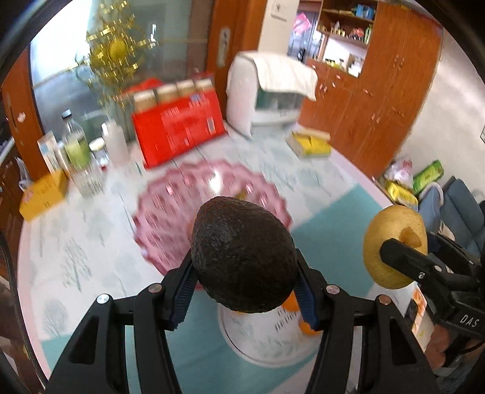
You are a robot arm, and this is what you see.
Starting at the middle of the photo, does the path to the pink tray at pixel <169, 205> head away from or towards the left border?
Towards.
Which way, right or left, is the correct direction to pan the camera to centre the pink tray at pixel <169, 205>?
Left.
